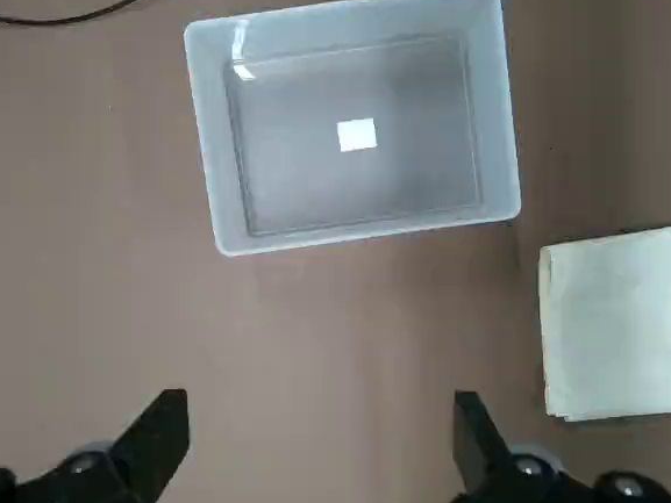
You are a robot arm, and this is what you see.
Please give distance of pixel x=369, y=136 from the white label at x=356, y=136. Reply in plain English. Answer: Taking depth into account, pixel x=369, y=136 and the white label at x=356, y=136 are 1.6 cm apart.
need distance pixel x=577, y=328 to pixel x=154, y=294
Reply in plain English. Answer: Measured in 3D, the distance from pixel x=577, y=328 to pixel x=154, y=294 is 54.5 cm.
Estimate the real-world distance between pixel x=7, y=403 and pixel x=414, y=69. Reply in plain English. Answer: The 3D distance between pixel x=7, y=403 and pixel x=414, y=69 comes to 68.9 cm.
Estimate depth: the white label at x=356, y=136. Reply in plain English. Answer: The estimated depth of the white label at x=356, y=136 from the camera is 56.6 cm.
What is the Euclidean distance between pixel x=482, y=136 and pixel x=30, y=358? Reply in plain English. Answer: From pixel x=482, y=136 to pixel x=30, y=358 it is 64.7 cm.
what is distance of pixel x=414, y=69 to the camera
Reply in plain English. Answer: Pixel x=414, y=69 is at a depth of 55.5 cm.
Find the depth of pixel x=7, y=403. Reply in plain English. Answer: The camera depth at pixel x=7, y=403 is 60.9 cm.
